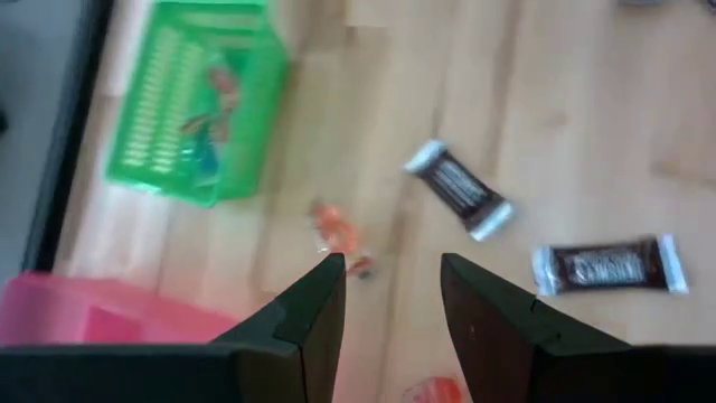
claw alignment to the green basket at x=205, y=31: left: 14 centimeters, up: 9 centimeters
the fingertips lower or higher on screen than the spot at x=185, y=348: higher
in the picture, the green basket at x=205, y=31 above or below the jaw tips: above
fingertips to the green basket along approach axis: 24 centimeters
